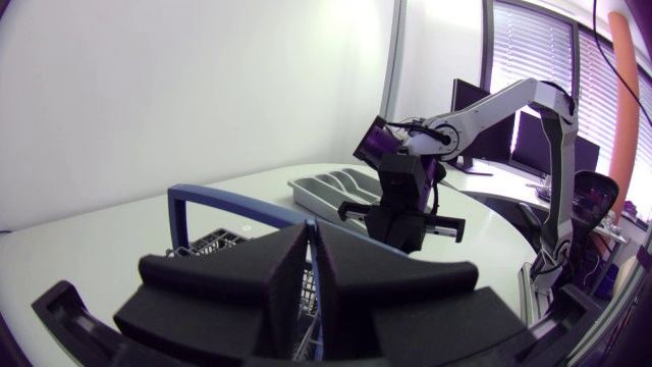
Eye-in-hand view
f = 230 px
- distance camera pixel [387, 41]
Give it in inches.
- 51.0in
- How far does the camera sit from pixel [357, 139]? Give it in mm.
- 1320mm
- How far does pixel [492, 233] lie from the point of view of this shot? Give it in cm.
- 54.8cm
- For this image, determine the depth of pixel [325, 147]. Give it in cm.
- 111.4cm
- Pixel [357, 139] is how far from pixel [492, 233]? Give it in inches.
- 35.9in
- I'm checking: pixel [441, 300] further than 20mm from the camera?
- Yes
